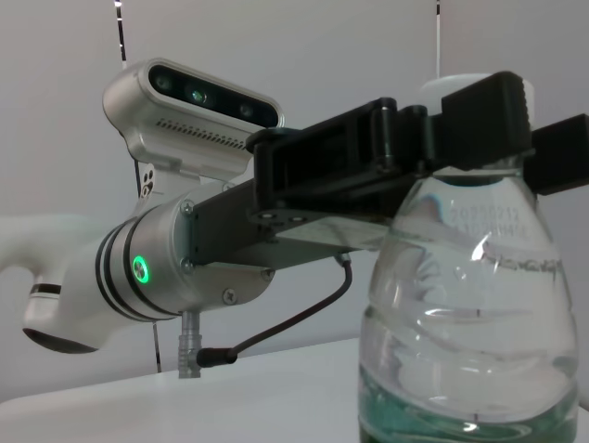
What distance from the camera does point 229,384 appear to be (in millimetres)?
670

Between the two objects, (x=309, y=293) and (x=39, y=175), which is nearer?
(x=39, y=175)

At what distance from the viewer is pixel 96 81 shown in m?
0.66

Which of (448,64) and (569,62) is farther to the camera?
(448,64)

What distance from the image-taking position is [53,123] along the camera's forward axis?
0.65m

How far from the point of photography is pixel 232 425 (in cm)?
57.7

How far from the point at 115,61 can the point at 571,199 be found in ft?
1.73

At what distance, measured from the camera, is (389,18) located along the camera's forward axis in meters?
0.75

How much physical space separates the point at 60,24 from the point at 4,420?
439 millimetres

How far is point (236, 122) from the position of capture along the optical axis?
26.0 centimetres

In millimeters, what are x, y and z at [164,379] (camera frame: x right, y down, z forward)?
(-159, 193, 693)

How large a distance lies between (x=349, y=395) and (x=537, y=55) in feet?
1.39

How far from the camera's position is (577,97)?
1.841 feet

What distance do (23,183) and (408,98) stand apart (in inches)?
19.64

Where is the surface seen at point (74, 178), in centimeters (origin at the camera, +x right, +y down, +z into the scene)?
(-25.9, -5.0, 67.0)

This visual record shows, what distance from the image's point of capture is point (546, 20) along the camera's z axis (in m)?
0.59

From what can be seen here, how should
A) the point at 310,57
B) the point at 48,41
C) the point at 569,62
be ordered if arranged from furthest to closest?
the point at 310,57 → the point at 48,41 → the point at 569,62

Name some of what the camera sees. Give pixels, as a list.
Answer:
- bottle [462,306]
